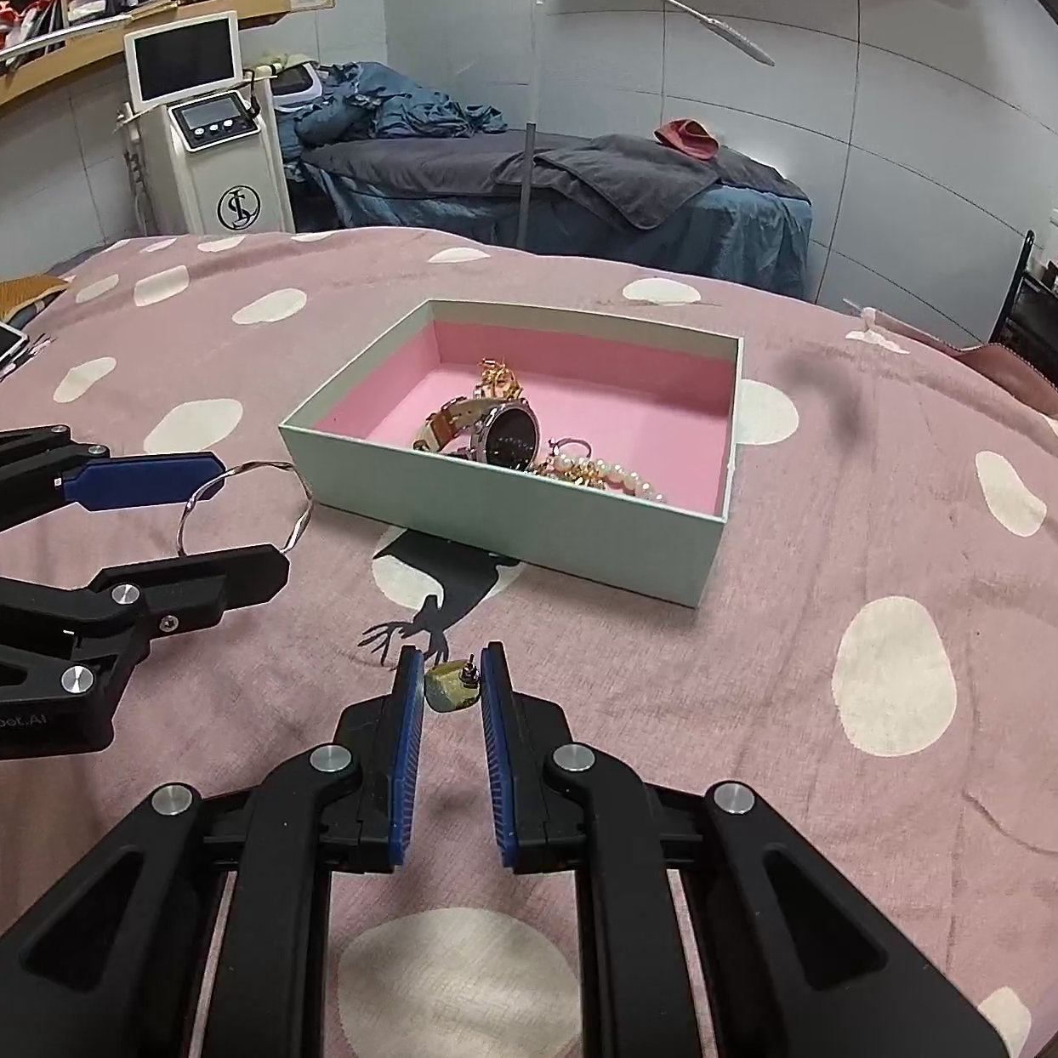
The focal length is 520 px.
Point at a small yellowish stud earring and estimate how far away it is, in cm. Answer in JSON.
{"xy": [450, 689], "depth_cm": 11.9}
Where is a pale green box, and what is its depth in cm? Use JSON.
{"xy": [508, 540], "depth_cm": 21.5}
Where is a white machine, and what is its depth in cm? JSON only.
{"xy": [210, 140], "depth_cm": 100.4}
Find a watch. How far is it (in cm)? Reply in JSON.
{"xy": [508, 438], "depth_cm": 24.5}
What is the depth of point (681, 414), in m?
0.275
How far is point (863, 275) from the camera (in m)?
0.878
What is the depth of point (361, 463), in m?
0.225
